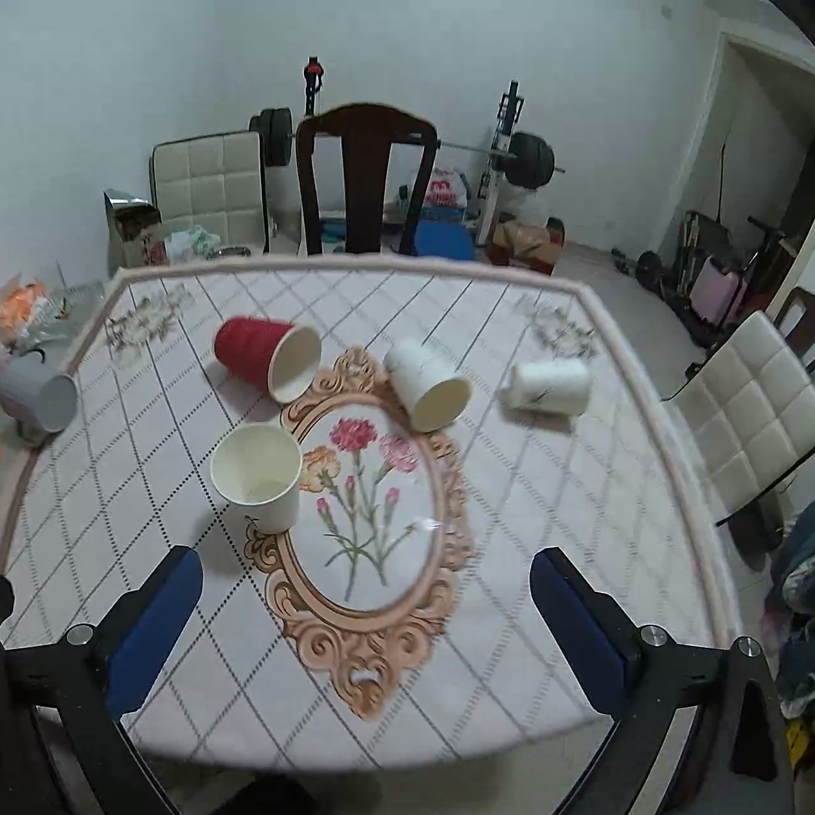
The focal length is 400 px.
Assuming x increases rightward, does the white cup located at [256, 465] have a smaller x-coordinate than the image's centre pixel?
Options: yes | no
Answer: yes
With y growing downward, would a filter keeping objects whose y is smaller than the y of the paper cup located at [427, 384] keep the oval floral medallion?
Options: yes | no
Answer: no
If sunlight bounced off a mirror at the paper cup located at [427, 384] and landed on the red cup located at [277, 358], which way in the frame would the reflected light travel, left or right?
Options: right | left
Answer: left
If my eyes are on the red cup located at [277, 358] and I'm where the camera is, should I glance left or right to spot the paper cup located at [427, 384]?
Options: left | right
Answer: right
